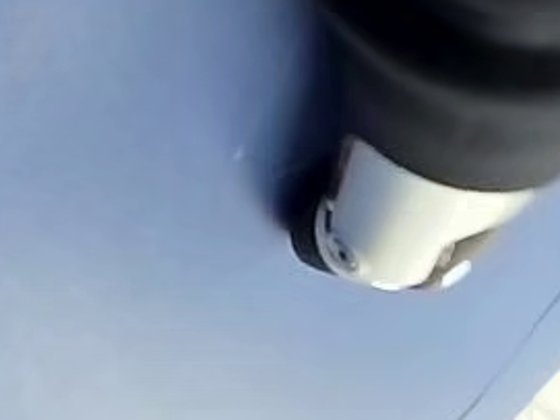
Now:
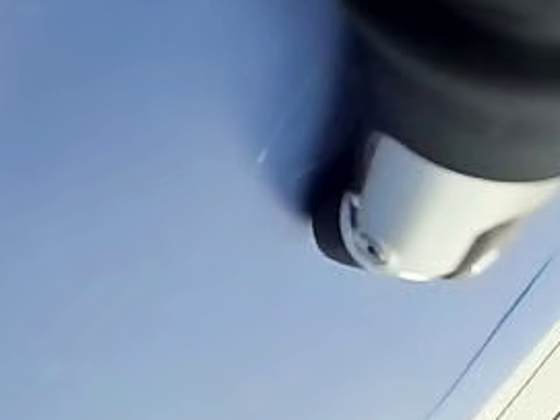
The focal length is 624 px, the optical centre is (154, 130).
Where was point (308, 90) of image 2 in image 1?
moved
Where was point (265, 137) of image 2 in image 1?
moved
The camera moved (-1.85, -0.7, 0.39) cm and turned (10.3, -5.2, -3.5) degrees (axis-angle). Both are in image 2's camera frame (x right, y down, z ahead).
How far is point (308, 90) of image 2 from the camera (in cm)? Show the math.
In image 1: it moved, so can't triangulate
Depth by eye ≈ 8.0 cm
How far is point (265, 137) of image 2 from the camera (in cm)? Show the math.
In image 1: it moved, so can't triangulate
Depth by eye ≈ 8.2 cm
